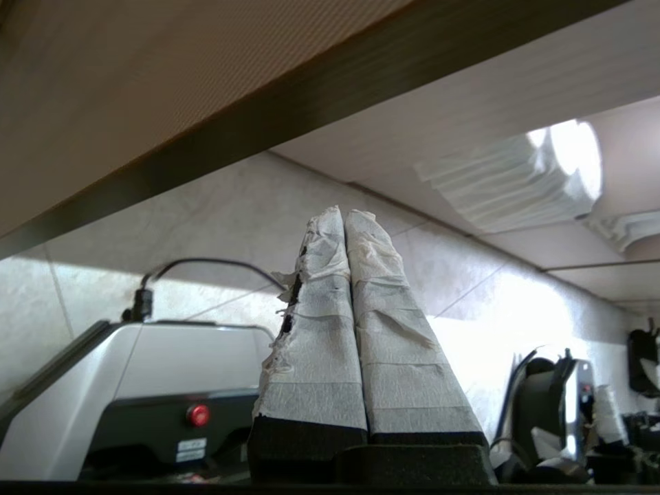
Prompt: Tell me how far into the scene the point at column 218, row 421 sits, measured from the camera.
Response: ~60.5 cm

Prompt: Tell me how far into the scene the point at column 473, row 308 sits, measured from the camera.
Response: ~182.4 cm

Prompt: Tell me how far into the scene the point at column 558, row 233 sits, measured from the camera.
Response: ~178.3 cm

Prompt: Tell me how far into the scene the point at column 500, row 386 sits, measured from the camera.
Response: ~197.2 cm

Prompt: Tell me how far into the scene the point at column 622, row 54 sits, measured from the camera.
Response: ~65.6 cm

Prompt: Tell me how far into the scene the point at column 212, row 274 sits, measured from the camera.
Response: ~92.1 cm

